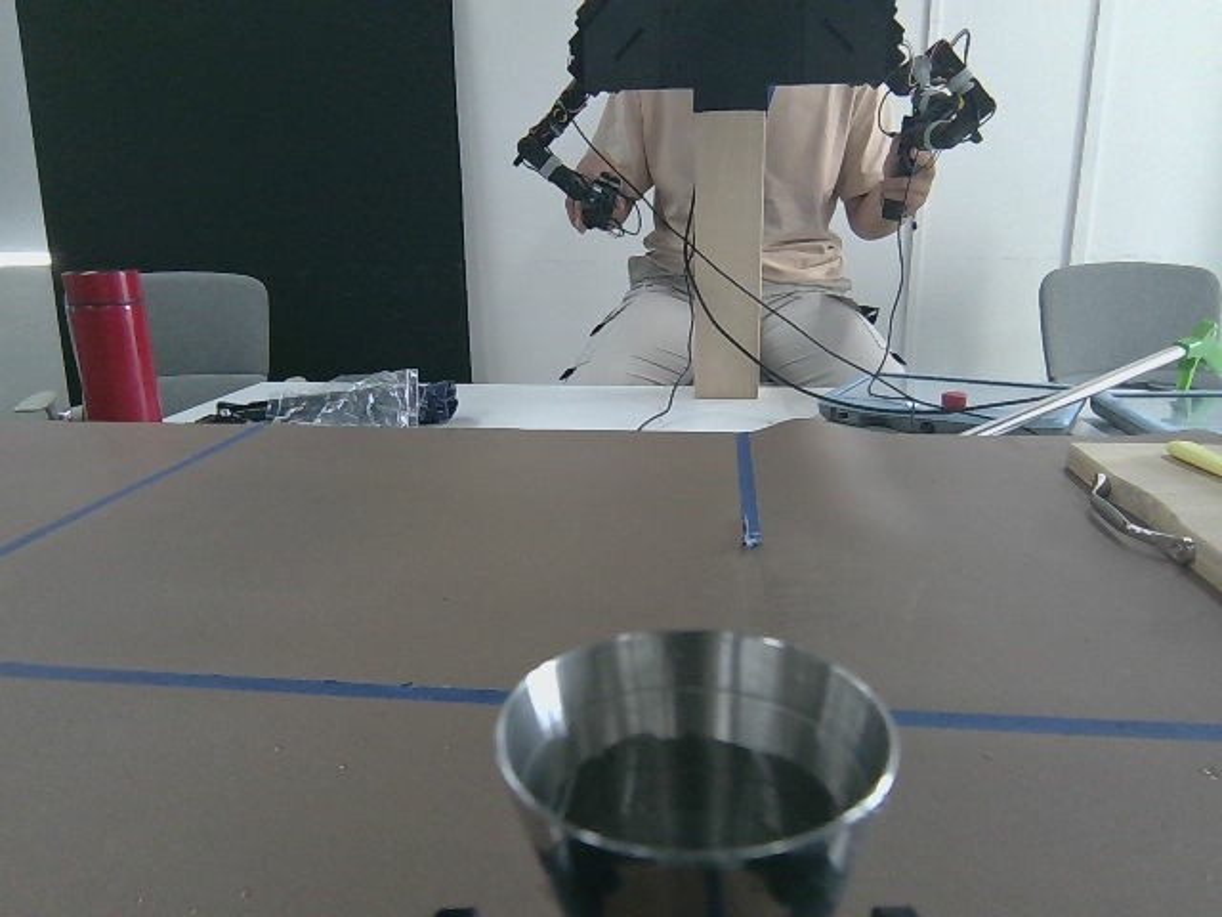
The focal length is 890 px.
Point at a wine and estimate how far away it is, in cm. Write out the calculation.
Position in the image: (699, 791)
Endpoints: (560, 792), (827, 792)
Size in the image = 827 - 560 = 267 px
Actual size: about 3.6 cm
Depth = focal length * actual size / size in the image = 890 * 3.6 / 267 = 12.0 cm
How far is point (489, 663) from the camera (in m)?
0.36
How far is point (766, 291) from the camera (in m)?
1.66
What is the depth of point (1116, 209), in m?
2.39
